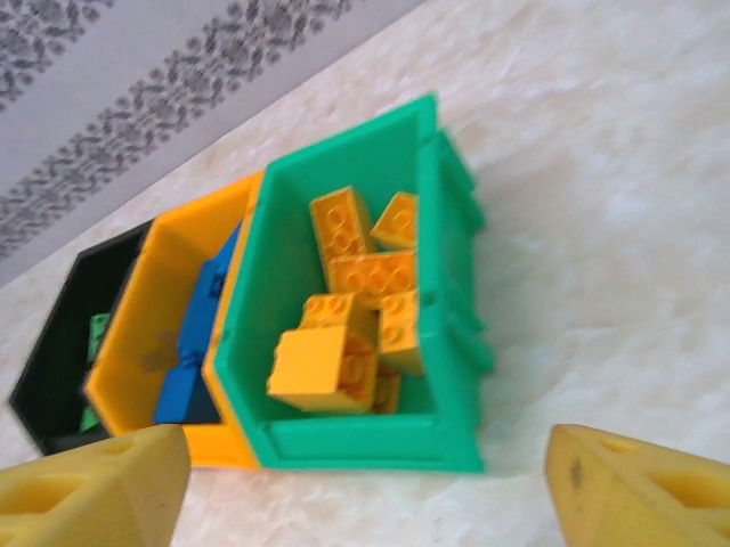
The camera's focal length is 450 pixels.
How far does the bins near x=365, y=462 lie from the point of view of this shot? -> 20.6 centimetres
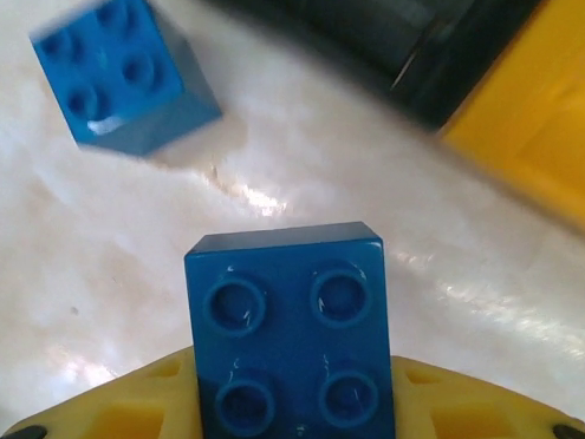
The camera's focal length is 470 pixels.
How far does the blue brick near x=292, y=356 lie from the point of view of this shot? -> 7.1 centimetres
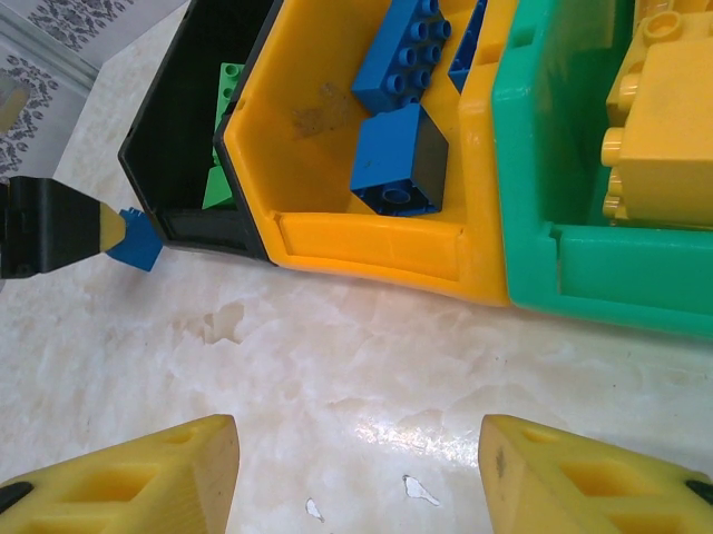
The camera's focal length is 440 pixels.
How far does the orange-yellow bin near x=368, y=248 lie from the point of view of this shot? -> 17.5 centimetres
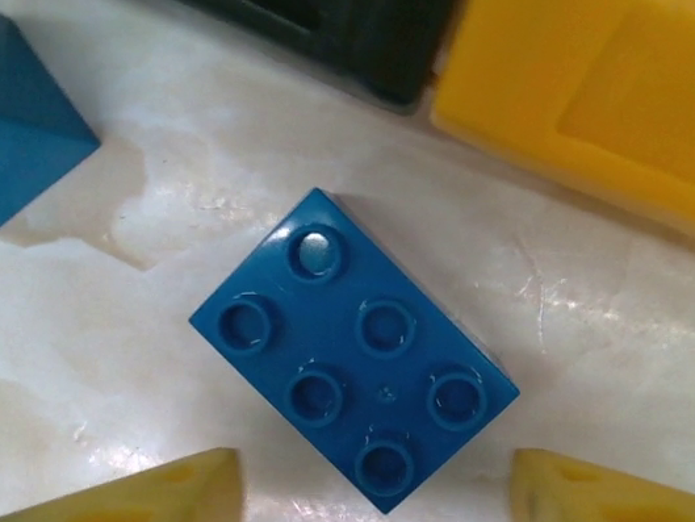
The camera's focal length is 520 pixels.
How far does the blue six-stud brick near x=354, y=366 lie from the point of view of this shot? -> 8.2 centimetres
